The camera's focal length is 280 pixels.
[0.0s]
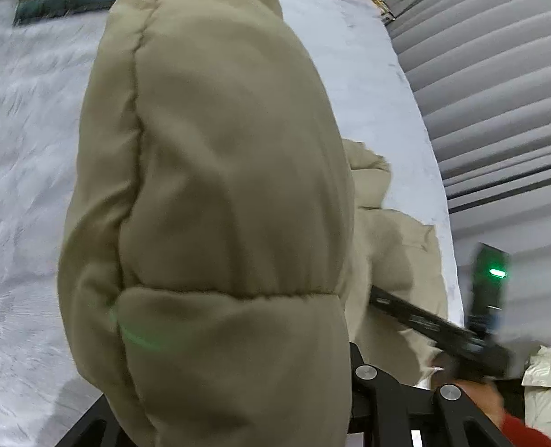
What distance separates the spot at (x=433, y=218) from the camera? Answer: Roughly 0.643 metres from the viewpoint.
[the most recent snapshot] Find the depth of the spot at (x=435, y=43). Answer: About 0.981 metres.
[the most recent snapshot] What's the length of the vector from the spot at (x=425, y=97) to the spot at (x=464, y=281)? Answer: Just about 0.843 metres.
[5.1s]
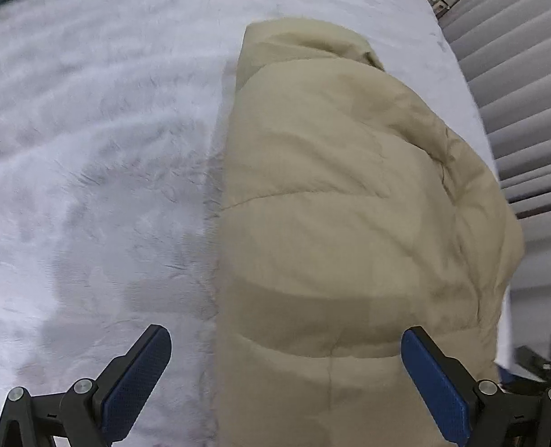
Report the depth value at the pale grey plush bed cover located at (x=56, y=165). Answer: Close to 0.181 metres.
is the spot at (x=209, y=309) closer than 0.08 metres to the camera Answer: no
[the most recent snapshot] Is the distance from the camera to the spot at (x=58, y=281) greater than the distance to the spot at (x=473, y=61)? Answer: no
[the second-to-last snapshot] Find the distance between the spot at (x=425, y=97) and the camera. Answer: About 1.051 metres from the camera.
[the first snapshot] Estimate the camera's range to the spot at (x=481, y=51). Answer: The camera is 0.806 metres from the spot at (x=481, y=51).
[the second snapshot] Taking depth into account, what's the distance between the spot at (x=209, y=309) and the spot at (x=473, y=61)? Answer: Best guess: 1.272 metres.
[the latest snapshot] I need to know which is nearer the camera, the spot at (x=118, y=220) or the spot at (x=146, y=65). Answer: It's the spot at (x=118, y=220).
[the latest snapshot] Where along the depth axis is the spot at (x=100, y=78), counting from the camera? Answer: Close to 0.213 metres.
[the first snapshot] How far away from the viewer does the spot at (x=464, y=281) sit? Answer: Around 0.944 metres.
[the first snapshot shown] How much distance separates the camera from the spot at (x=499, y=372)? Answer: Its depth is about 0.149 metres.
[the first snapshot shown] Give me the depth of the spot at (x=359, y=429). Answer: Roughly 0.064 metres.
